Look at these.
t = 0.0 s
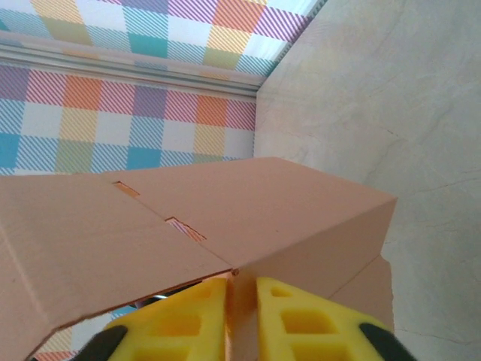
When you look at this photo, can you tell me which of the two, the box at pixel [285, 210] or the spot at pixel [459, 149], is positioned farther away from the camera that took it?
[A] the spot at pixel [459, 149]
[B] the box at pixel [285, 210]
A
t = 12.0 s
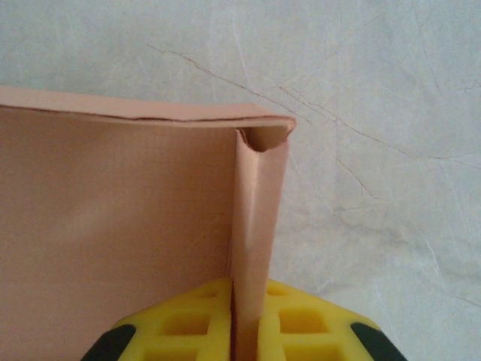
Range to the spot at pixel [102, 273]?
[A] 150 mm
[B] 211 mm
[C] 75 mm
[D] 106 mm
D
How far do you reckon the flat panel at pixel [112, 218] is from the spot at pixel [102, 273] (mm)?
21 mm.
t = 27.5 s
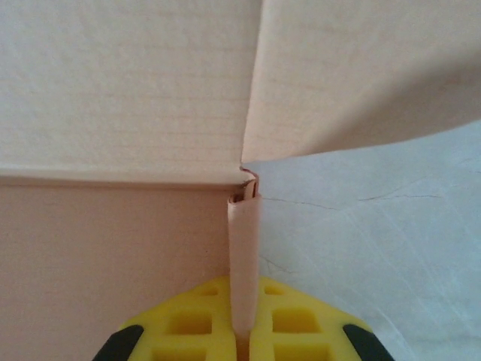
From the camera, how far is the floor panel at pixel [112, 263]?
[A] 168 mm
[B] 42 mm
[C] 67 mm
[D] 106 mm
D
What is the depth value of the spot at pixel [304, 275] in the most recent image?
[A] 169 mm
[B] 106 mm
B
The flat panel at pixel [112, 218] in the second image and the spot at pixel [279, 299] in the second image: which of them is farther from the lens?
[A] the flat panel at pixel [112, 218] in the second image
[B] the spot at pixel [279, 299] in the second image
A
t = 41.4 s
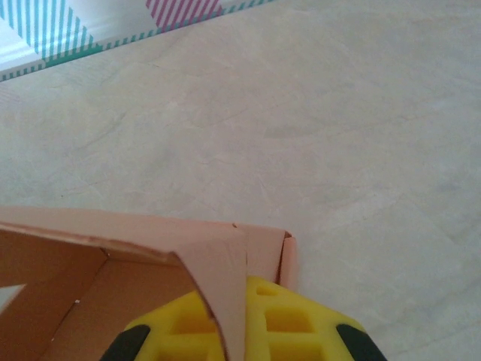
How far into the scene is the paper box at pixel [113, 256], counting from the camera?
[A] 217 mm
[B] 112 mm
A
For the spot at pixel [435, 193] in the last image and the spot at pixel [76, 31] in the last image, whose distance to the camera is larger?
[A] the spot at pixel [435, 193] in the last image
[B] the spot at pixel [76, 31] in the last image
B
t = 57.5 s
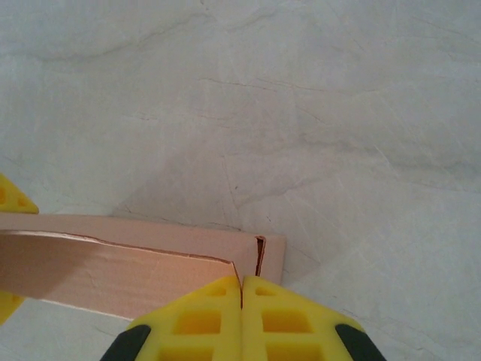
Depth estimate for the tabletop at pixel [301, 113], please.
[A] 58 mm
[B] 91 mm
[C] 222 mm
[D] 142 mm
C
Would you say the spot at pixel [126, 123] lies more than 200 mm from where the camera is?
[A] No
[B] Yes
B
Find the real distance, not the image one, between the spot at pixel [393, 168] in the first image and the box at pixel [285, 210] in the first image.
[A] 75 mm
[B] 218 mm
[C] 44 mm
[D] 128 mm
B
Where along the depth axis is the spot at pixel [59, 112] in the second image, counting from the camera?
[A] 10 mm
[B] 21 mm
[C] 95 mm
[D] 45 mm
C
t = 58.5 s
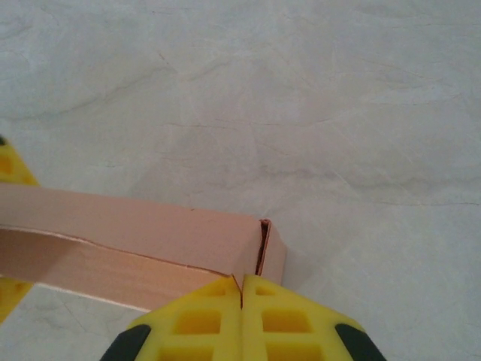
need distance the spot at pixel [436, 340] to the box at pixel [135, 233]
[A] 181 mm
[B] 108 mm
A
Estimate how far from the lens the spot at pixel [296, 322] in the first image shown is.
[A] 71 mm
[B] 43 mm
A
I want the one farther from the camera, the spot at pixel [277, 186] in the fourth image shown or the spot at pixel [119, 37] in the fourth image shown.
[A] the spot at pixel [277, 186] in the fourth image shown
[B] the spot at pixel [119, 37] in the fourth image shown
B
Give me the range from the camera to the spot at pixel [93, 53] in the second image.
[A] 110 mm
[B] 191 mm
A
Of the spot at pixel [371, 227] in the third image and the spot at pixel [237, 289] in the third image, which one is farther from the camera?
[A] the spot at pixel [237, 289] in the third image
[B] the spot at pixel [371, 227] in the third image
B
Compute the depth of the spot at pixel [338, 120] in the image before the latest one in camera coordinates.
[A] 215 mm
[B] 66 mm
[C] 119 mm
A
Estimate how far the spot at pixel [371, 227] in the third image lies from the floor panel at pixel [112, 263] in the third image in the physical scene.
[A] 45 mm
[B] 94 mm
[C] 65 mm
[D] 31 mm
B
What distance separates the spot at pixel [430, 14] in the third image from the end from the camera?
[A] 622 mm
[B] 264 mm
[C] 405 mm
B
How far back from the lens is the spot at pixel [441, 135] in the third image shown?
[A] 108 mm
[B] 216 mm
A
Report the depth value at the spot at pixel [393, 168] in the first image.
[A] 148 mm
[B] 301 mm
B
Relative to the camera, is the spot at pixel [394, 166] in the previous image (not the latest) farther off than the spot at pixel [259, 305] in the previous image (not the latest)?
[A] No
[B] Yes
B
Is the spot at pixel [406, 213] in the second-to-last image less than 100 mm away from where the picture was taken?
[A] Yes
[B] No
B
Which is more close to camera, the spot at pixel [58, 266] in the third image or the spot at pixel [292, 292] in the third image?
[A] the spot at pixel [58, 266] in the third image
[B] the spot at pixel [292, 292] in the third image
B
